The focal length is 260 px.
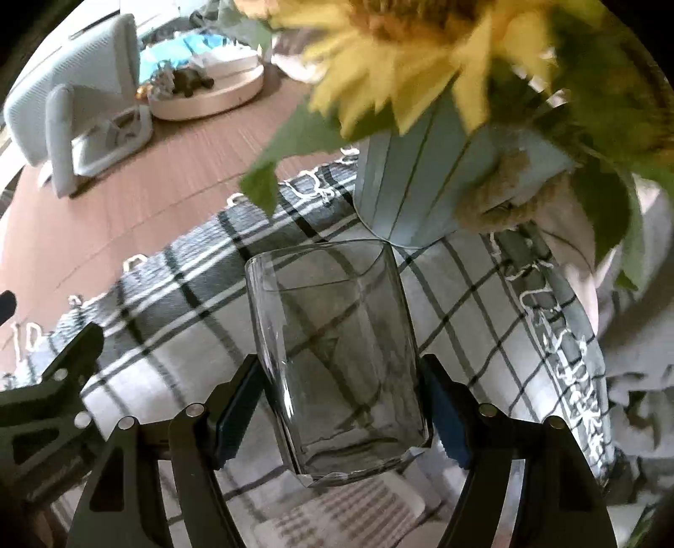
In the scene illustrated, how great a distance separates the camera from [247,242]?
0.195 m

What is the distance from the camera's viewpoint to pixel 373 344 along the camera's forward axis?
10.5 cm

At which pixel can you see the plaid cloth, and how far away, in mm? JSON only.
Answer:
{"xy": [168, 303], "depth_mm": 163}

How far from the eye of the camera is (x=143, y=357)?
0.473 ft

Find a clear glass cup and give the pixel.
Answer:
(341, 358)

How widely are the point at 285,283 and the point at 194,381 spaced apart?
10.7 centimetres

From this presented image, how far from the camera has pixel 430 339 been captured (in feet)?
0.662

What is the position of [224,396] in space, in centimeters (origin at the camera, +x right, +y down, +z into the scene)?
(-4.0, 3.6, 7.7)

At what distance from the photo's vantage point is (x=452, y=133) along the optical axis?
3.69 inches

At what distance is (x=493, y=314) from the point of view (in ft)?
0.743

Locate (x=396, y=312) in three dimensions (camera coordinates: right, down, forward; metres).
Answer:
(0.025, 0.010, 0.112)

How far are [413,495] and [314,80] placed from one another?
1.623 feet

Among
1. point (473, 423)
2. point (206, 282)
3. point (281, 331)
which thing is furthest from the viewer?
point (206, 282)

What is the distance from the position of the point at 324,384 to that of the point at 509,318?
0.227 meters

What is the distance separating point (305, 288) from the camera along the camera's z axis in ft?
0.368

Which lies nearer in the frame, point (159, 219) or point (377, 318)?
point (377, 318)

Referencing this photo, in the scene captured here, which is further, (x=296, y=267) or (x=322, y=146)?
(x=296, y=267)

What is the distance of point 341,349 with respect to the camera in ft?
0.336

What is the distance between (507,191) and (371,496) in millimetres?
181

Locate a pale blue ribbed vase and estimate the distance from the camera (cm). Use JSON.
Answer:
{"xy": [421, 177], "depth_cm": 13.5}
